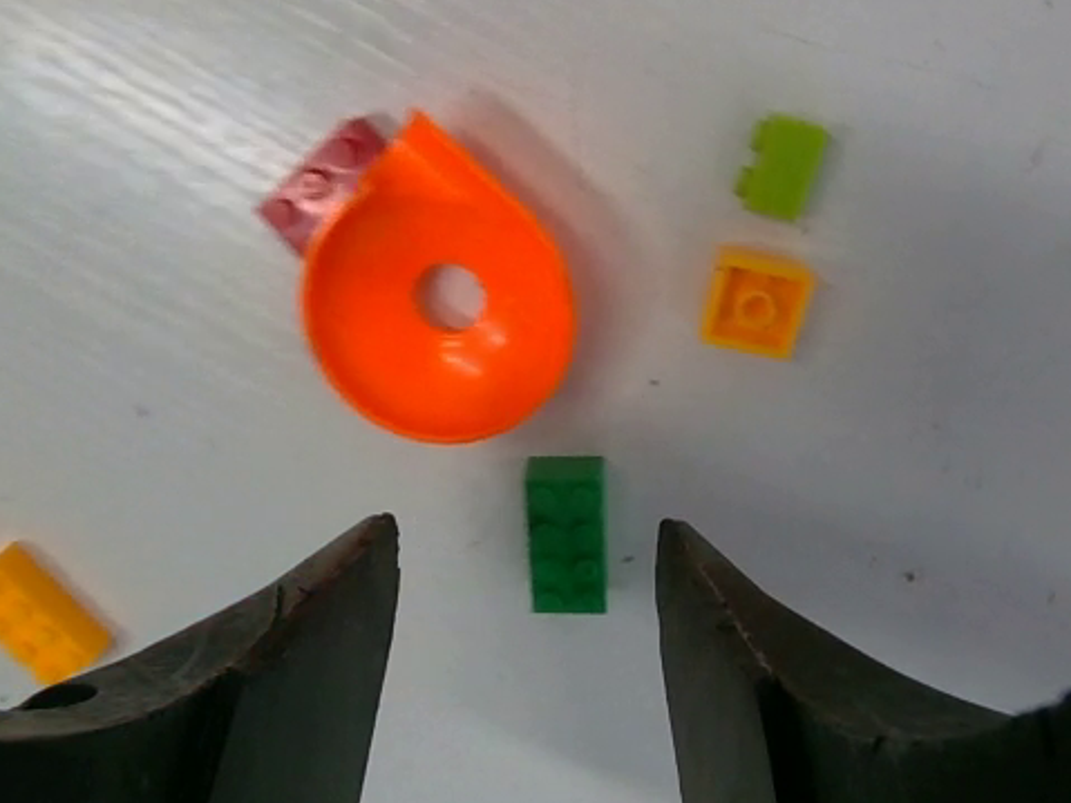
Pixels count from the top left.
If the centre marker had to be moved to sit on the yellow-orange brick at 16,602, should the marker go left or right?
A. left B. right

A

If my eyes are on the green brick at 564,488 and I'm where the camera is, should I glance left or right to spot the yellow brick at 756,300?
A. right B. left

A

If the yellow-orange brick at 16,602 were pushed a little toward the right edge of the frame, would it get farther from the centre?
A. yes B. no

B

Someone faces the lens and wants the green brick at 564,488. Starting from the yellow brick at 756,300, which way should they reach, their left or right?
A. right B. left

A

